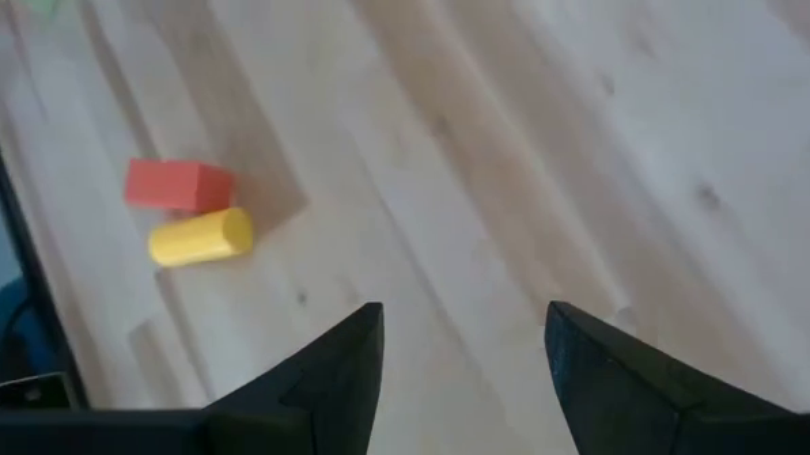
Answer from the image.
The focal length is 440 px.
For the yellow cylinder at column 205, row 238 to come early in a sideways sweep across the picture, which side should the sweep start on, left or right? Left
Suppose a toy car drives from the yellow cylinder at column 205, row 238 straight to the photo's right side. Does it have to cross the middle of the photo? Yes
